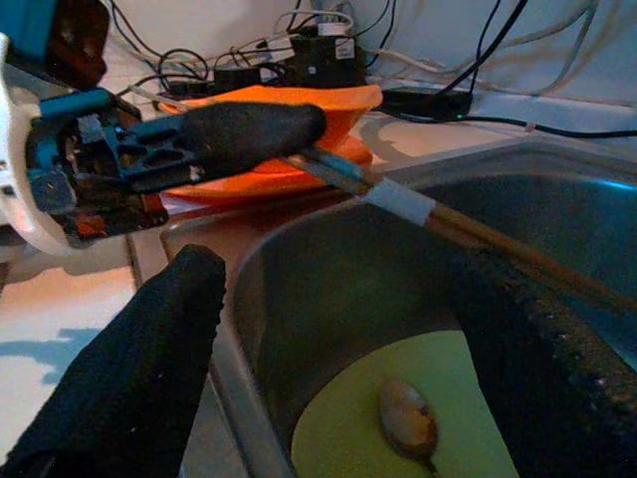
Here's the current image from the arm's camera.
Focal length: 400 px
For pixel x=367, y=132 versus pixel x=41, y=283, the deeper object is pixel x=367, y=132.
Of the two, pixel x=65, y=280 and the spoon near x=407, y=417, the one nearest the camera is pixel x=65, y=280.
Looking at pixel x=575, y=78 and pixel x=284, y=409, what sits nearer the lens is pixel x=284, y=409.
